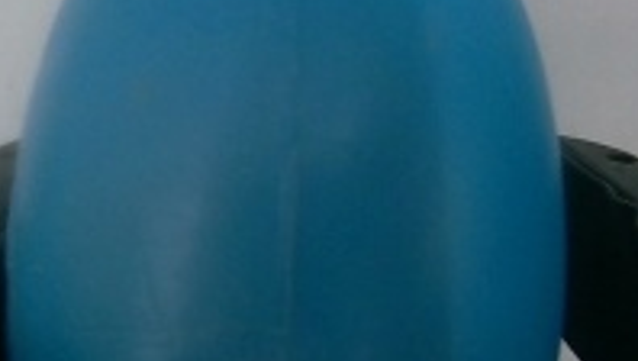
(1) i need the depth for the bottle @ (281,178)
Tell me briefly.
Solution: About 3 inches.
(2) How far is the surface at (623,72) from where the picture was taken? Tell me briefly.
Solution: Roughly 9 inches from the viewpoint.
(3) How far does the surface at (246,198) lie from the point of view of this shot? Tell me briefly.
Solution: It's 3 inches away.
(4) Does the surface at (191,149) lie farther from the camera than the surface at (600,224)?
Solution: no
